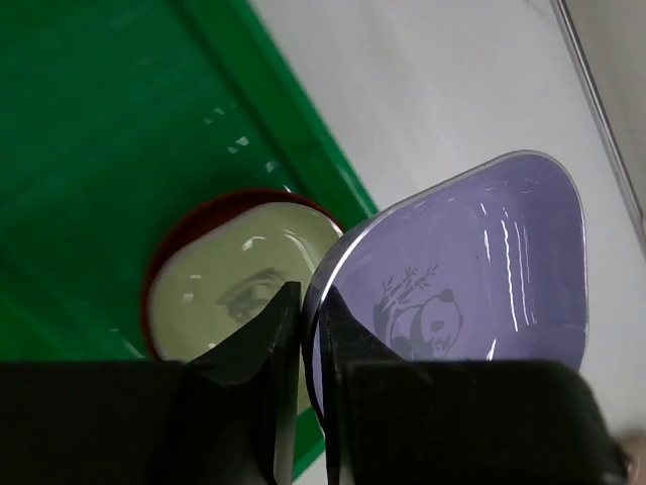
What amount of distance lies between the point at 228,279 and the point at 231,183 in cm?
7.5

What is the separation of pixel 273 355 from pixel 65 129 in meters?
0.258

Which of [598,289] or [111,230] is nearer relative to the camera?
[111,230]

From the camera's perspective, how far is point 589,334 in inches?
19.66

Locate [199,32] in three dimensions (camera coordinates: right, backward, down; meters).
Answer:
(-0.088, -0.272, -0.149)

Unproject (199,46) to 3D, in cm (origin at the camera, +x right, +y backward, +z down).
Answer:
(-9.1, -28.0, -14.4)

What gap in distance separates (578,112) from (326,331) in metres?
0.490

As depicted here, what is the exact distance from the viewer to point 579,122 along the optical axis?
45.1cm

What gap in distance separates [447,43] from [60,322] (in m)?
0.397

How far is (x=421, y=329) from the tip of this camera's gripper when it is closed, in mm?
81

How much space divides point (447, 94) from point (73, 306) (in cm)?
36.1

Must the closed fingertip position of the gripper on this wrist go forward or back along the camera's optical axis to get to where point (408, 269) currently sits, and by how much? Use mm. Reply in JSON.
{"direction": "forward", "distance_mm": 37}

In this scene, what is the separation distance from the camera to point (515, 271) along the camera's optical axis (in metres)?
0.219

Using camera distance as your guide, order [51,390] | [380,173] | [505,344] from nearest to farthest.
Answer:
[51,390] → [505,344] → [380,173]

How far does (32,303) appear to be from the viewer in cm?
26.0

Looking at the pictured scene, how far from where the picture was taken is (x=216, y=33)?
26.2cm

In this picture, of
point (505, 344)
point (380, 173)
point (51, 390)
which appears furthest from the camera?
point (380, 173)

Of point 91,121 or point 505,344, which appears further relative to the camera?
point 91,121

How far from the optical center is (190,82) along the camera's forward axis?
283mm

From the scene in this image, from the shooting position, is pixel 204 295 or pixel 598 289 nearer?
pixel 204 295

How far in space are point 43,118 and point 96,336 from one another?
0.149m

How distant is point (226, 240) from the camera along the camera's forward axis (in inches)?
10.69

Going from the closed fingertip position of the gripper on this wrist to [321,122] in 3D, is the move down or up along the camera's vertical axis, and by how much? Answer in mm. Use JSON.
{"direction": "up", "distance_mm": 101}

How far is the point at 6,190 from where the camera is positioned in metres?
0.248

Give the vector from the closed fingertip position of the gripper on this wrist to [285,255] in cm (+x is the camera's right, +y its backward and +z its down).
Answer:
(-2.4, -14.0, -1.1)

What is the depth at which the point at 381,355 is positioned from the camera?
3.19 inches

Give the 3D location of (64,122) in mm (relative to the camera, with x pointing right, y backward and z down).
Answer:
(-171, -256, -82)
